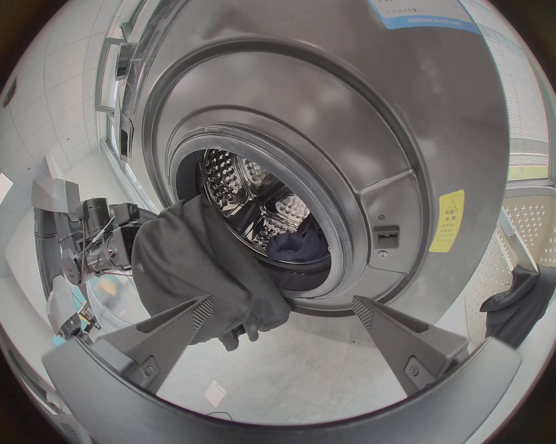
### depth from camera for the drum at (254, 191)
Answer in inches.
It's roughly 22.4 in from the lens.

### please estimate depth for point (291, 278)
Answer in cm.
Maybe 31.8 cm.

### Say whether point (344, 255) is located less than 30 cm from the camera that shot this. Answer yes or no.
yes

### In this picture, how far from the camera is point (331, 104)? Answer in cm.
7.1 cm, roughly.

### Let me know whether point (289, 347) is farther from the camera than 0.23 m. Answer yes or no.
yes

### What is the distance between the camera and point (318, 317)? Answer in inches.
Point (318, 317) sits about 11.3 in away.

